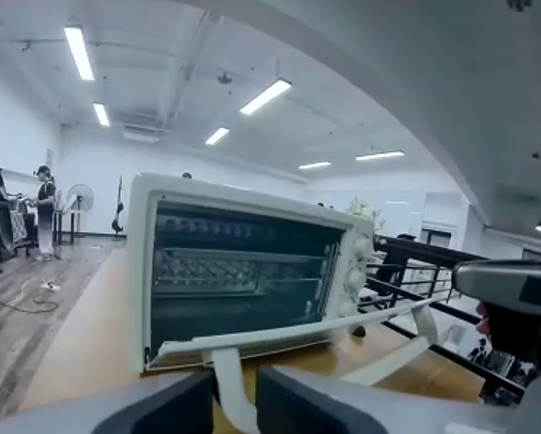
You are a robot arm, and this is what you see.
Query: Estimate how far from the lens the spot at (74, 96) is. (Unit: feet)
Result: 11.1
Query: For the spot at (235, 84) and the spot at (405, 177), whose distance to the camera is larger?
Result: spot at (405, 177)
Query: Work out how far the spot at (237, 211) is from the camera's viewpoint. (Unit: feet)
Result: 0.9
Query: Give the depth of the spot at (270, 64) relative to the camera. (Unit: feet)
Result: 11.2
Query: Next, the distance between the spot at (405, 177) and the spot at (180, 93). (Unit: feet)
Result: 18.6
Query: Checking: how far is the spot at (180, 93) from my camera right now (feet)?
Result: 13.6
